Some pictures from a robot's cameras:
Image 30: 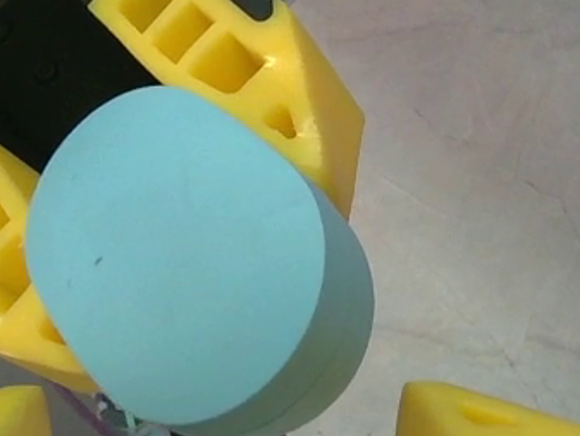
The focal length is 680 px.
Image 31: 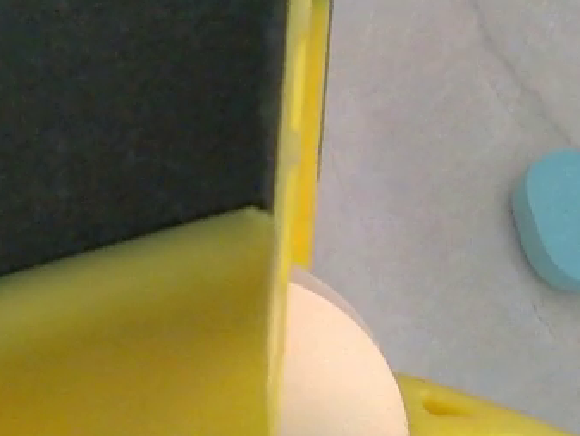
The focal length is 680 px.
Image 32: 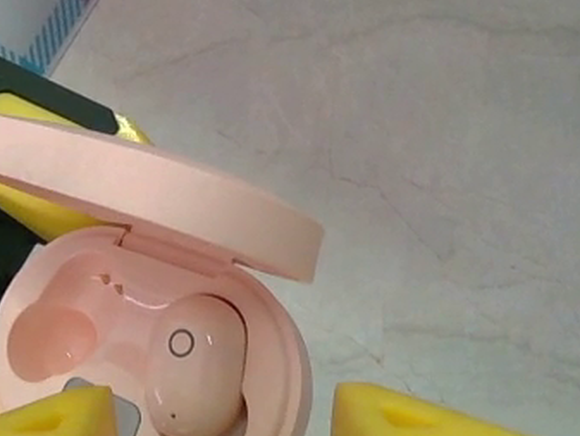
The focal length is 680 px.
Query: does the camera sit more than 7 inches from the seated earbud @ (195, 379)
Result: nope
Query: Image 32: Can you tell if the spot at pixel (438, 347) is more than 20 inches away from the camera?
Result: nope
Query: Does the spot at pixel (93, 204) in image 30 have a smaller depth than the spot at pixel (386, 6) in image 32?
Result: yep
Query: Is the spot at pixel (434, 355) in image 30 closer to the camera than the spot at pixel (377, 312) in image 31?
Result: nope
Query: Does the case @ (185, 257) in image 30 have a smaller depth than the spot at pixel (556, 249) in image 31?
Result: yep
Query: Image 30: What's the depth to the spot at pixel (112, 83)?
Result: ~6.4 inches
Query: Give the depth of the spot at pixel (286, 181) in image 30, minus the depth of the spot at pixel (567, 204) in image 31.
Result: -8.3 inches
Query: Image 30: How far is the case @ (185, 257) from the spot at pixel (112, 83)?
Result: ~3.5 inches
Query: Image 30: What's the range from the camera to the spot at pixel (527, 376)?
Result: ~15.6 inches
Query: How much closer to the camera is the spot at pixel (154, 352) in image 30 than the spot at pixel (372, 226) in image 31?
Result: 9.0 inches
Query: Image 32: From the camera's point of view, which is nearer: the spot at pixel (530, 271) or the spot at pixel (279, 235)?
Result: the spot at pixel (279, 235)
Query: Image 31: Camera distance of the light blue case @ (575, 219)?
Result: ~11.7 inches
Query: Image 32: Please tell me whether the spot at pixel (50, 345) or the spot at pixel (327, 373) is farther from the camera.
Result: the spot at pixel (327, 373)
